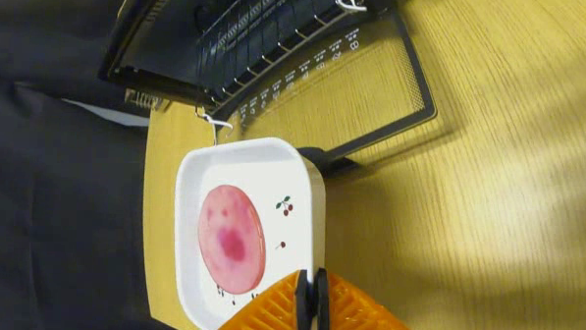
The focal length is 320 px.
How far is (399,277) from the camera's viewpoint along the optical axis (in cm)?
22.3

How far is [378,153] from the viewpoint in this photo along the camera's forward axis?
0.814 feet

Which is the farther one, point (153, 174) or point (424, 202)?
point (153, 174)

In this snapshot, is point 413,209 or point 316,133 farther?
point 316,133

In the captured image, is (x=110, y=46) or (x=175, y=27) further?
(x=175, y=27)

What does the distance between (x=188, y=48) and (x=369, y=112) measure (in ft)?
0.86

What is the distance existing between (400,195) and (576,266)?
0.14 metres

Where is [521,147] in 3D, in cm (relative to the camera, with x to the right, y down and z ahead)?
(14.4, -1.1, 16.6)

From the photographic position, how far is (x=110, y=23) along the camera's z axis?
2.284 ft

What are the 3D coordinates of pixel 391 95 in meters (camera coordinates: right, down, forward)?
(0.078, -0.063, 0.243)

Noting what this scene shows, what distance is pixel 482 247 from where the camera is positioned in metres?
0.18

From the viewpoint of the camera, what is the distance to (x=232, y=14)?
378 millimetres

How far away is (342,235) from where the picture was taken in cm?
26.8

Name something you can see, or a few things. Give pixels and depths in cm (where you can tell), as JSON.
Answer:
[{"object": "white plate", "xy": [293, 234], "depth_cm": 16.8}, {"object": "pink slice", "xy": [231, 239]}]

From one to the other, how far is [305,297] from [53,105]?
1179mm

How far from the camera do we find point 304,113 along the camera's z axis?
315 mm

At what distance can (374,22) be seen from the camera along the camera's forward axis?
23.7 cm

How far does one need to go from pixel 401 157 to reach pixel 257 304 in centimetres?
16.7
